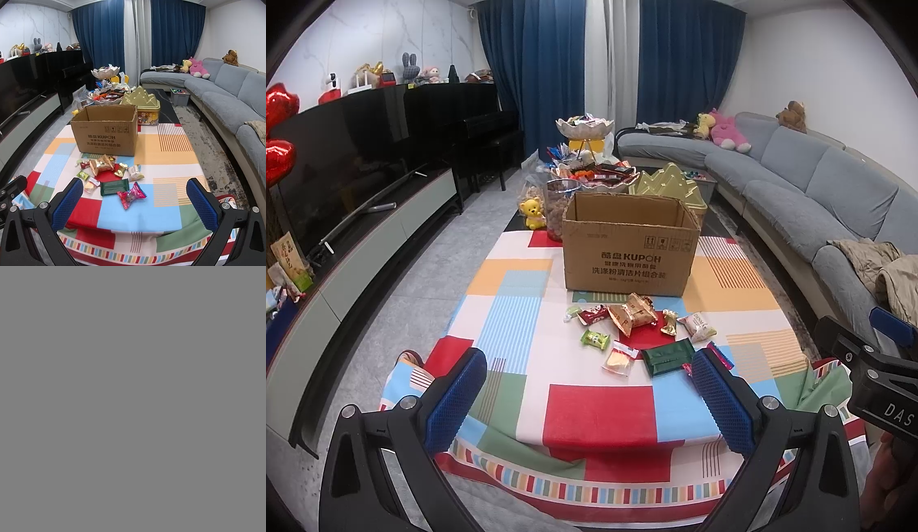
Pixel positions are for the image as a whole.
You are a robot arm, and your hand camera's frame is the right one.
Can you tell how far the yellow wafer seen at <619, 362> is from the camera? Give it in centimetres. Leave out the unit.
36.1
is the open cardboard box seen at <629, 249> nearer to camera compared to the desk seen at <601, 405>
Write 1 for yes and 0 for no.
0
which is nearer, the spot at pixel <595, 296> or the gold bag seen at <632, 314>
gold bag seen at <632, 314>
Estimate the camera's range to the spot at pixel <684, 146>. Give it in centimetres. Leave out the unit.
182.0
Estimate depth: the dark green packet seen at <668, 356>. Give it in centimetres. Leave out the unit.
36.5
How much more depth does the spot at pixel <449, 143> have than the green candy seen at <594, 339>? Give it in centimetres. Leave out the unit.
104.3
Looking at this photo, is the spot at pixel <683, 249> or the spot at pixel <506, 446> farther from where the picture was taken?
spot at pixel <683, 249>
Depth of the spot at pixel <757, 306> from the viewer? Give it in centimetres. Leave out the unit.
45.3
